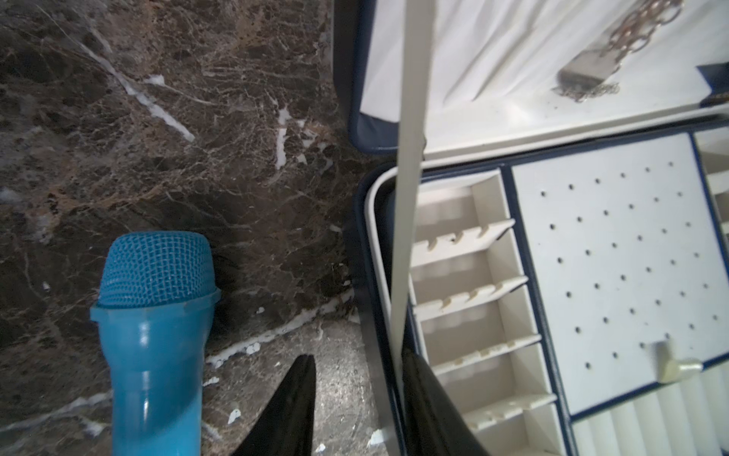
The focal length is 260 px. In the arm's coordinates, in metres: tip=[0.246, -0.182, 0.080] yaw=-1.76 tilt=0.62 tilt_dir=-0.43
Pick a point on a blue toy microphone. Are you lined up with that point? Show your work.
Blue toy microphone: pixel (153, 309)
Going straight down, the gripper lands at: (340, 320)
Gap right in the picture ≈ -0.084 m
Gap up in the picture ≈ 0.017 m
Picture right, in the arm's axes = (cos(yaw), sin(yaw)) = (cos(-1.76), sin(-1.76)) = (-0.188, -0.982)
Picture up, in the arm's axes = (-sin(yaw), cos(yaw)) = (0.982, -0.188)
Move = gap right × picture right + gap up × picture up = -0.084 × (-0.188, -0.982) + 0.017 × (0.982, -0.188) = (0.032, 0.079) m
New position = tip + move = (0.246, -0.182) + (0.032, 0.079) = (0.278, -0.103) m
Distance to move = √(0.032² + 0.079²) = 0.085 m
Lined up (within 0.02 m)? 0.085 ≥ 0.02, so no
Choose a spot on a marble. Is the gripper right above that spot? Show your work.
Marble: pixel (120, 75)
Going straight down, the gripper lands at: (340, 320)
Gap right in the picture ≈ -0.138 m
Gap up in the picture ≈ 0.142 m
Picture right, in the arm's axes = (cos(yaw), sin(yaw)) = (cos(-1.76), sin(-1.76)) = (-0.188, -0.982)
Picture up, in the arm's axes = (-sin(yaw), cos(yaw)) = (0.982, -0.188)
Move = gap right × picture right + gap up × picture up = -0.138 × (-0.188, -0.982) + 0.142 × (0.982, -0.188) = (0.165, 0.109) m
New position = tip + move = (0.246, -0.182) + (0.165, 0.109) = (0.411, -0.073) m
Distance to move = √(0.165² + 0.109²) = 0.198 m
Lined up (within 0.02 m)? 0.198 ≥ 0.02, so no
